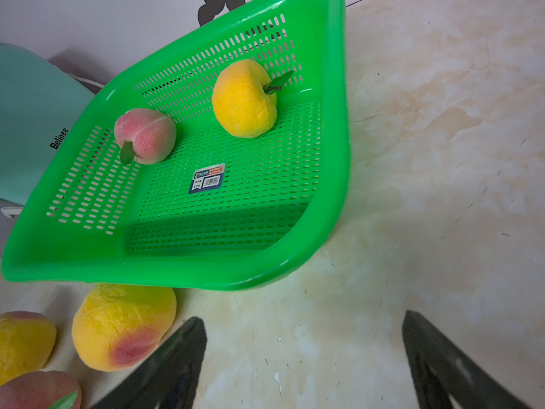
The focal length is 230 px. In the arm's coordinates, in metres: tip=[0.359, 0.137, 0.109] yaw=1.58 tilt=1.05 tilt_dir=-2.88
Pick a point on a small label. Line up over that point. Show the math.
Small label: at (207, 176)
Where the gripper would land: (356, 335)
Offset right in the image: about -0.174 m
Offset up in the image: about 0.172 m
Image right, in the arm's axes = (cos(yaw), sin(yaw)) = (cos(1.58), sin(1.58)) = (-0.009, 1.000)
Image up, in the arm's axes = (-sin(yaw), cos(yaw)) = (-1.000, -0.009)
Move = offset right * image right + offset up * image up = -0.174 * (-0.009, 1.000) + 0.172 * (-1.000, -0.009) = (-0.170, -0.176) m
Target = tip + move = (0.359, 0.137) + (-0.170, -0.176) = (0.189, -0.039) m
Distance to move = sqrt((-0.170)^2 + (-0.176)^2) = 0.245 m
Already lined up (within 0.02 m)? 0.245 >= 0.02, so no
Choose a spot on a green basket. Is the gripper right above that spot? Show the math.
Green basket: at (112, 223)
Where the gripper would land: (356, 335)
Offset right in the image: about -0.312 m
Offset up in the image: about 0.124 m
Image right, in the arm's axes = (cos(yaw), sin(yaw)) = (cos(1.58), sin(1.58)) = (-0.009, 1.000)
Image up, in the arm's axes = (-sin(yaw), cos(yaw)) = (-1.000, -0.009)
Move = offset right * image right + offset up * image up = -0.312 * (-0.009, 1.000) + 0.124 * (-1.000, -0.009) = (-0.121, -0.313) m
Target = tip + move = (0.359, 0.137) + (-0.121, -0.313) = (0.238, -0.176) m
Distance to move = sqrt((-0.121)^2 + (-0.313)^2) = 0.336 m
Lined up (within 0.02 m)? 0.336 >= 0.02, so no
